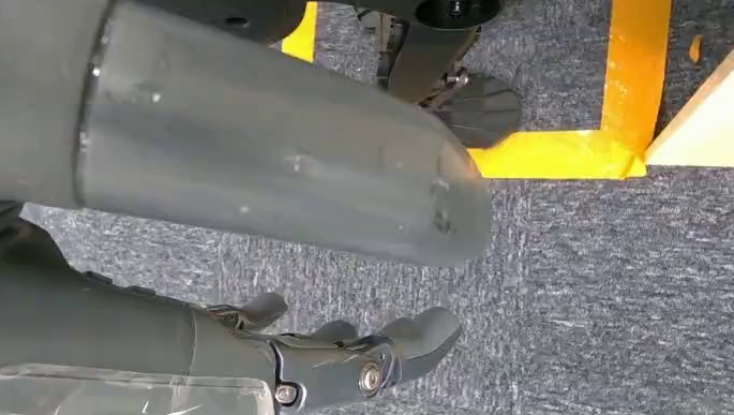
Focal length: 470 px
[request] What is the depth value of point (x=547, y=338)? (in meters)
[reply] 0.595 meters
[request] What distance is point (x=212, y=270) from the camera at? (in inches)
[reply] 30.8 inches
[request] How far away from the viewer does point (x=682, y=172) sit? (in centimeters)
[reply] 55.4 centimeters
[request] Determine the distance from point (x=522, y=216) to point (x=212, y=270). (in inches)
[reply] 19.9 inches
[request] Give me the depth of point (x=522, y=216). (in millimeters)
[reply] 614 millimeters
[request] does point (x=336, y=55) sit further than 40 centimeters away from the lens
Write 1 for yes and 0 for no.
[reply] 1
